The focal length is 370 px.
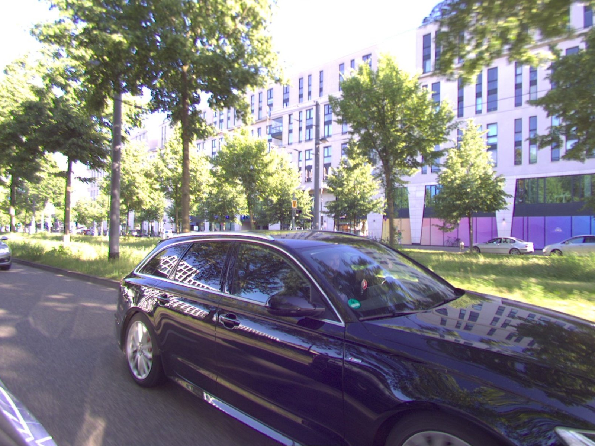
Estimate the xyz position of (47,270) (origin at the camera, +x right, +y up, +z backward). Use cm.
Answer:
(-834, -155, -1267)

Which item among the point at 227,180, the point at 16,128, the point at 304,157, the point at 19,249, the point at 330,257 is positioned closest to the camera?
the point at 330,257

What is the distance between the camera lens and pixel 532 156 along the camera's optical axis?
3575cm

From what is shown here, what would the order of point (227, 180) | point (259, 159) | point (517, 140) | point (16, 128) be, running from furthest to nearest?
point (517, 140) > point (227, 180) > point (259, 159) > point (16, 128)

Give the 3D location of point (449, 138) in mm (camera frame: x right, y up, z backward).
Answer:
(7175, 3859, -17273)

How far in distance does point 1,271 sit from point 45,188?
53.0 metres

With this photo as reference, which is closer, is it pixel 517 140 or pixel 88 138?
pixel 88 138

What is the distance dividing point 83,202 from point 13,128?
73.0 m

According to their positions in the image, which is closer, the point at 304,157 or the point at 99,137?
the point at 99,137

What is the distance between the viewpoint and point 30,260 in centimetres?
1495

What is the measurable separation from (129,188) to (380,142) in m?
26.3

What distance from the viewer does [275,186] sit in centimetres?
2544

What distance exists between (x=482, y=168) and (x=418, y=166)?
9699 mm

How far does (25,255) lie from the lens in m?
16.0

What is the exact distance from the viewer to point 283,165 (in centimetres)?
3979

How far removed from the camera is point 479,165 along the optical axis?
25.7 m

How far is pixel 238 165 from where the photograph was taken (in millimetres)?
23932

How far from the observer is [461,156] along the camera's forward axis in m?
26.8

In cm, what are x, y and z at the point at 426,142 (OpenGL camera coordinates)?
(672, 407, -1902)

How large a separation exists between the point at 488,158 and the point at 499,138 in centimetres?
1382

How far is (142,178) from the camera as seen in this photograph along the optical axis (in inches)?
1467

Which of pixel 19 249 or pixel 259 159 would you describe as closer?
pixel 19 249

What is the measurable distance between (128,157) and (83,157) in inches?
947
